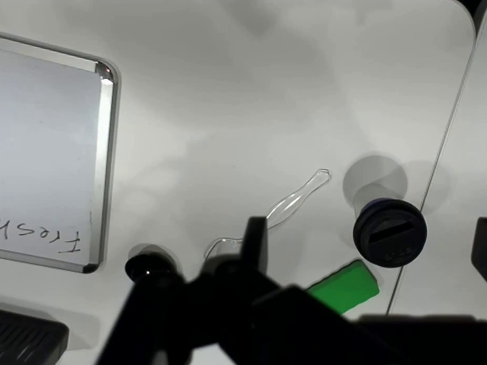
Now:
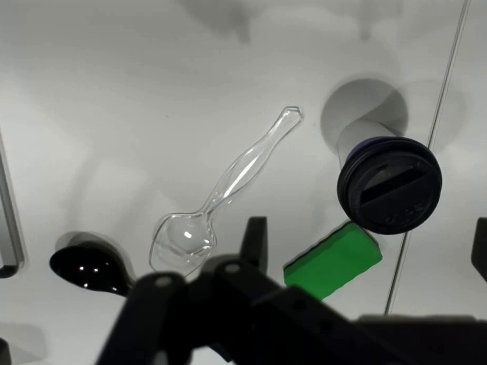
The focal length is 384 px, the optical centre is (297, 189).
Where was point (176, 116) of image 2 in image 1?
[240, 166]
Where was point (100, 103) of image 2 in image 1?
[189, 152]
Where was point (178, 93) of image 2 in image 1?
[245, 151]
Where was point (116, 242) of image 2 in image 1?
[175, 255]
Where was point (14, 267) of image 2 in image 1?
[95, 266]
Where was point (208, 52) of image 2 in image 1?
[271, 126]
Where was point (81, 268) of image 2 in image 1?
[147, 272]
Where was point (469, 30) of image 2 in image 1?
[454, 130]
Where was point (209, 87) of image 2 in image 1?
[267, 149]
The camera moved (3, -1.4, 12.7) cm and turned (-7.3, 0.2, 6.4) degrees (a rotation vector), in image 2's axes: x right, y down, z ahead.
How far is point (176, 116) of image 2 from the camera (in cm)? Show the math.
Same point in image 1: (240, 166)
Lens distortion: small
Without the rotation = (240, 166) rotated by (7.3, -0.2, -6.4) degrees = (233, 123)
Parallax in x = 233 - 176 = 57 px
Pixels from centre = 233 - 297 = -64 px
Depth = (focal length * move right - pixels from centre * move ahead) / parallax = (384 * 3 - (-64) * 12.7) / 57 = (1152 - (-812.8)) / 57 = 1964.8 / 57 = 34.5 cm
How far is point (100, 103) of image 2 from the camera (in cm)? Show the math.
Same point in image 1: (189, 152)
Lens distortion: small
Without the rotation = (189, 152) rotated by (7.3, -0.2, -6.4) degrees = (179, 115)
Parallax in x = 179 - 100 = 79 px
Pixels from centre = 179 - 297 = -118 px
Depth = (focal length * move right - pixels from centre * move ahead) / parallax = (384 * 3 - (-118) * 12.7) / 79 = (1152 - (-1498.6)) / 79 = 2650.6 / 79 = 33.6 cm
